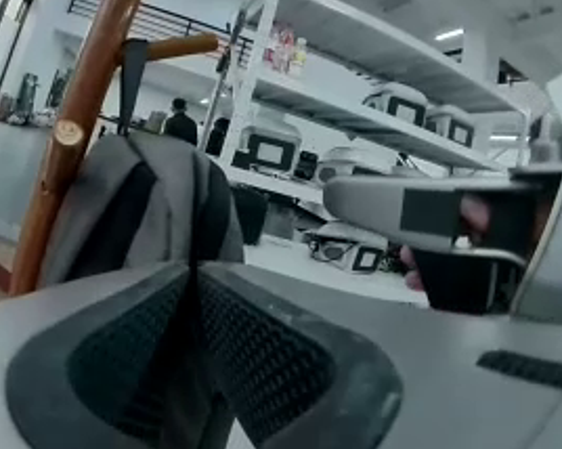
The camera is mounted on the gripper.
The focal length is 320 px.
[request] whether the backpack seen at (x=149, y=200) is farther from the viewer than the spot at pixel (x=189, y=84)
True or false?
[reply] false
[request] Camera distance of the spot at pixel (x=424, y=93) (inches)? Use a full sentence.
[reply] The range from the camera to the spot at pixel (x=424, y=93) is 82.0 in.
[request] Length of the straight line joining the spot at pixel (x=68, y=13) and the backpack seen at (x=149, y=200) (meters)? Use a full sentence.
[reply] From the spot at pixel (x=68, y=13) to the backpack seen at (x=149, y=200) it is 7.544 m.
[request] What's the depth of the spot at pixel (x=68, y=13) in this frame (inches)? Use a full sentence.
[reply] The depth of the spot at pixel (x=68, y=13) is 181.1 in.
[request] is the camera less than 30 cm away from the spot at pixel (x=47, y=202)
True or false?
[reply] true
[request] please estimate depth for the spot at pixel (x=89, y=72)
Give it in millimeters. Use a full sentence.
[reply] The camera is separated from the spot at pixel (x=89, y=72) by 177 mm.
